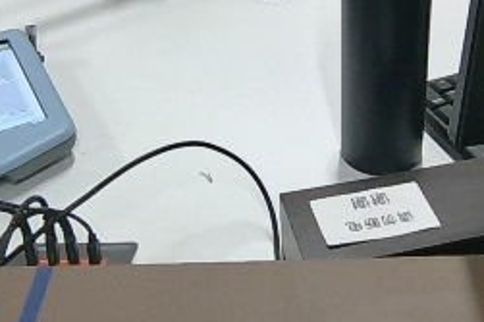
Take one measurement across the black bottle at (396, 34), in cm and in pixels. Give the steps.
Actual size ~ 6.5 cm
Endpoints: (342, 34), (427, 34)
Apparent size = 427 - 342 = 85 px
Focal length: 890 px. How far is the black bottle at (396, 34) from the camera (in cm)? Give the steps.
Distance from the camera = focal length * actual size / apparent size = 890 * 6.5 / 85 = 68.1 cm
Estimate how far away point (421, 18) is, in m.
0.675
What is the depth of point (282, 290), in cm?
50.9
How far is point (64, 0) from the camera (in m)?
1.033
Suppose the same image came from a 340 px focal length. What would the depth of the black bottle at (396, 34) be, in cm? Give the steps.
Distance from the camera = focal length * actual size / apparent size = 340 * 6.5 / 85 = 26.0 cm
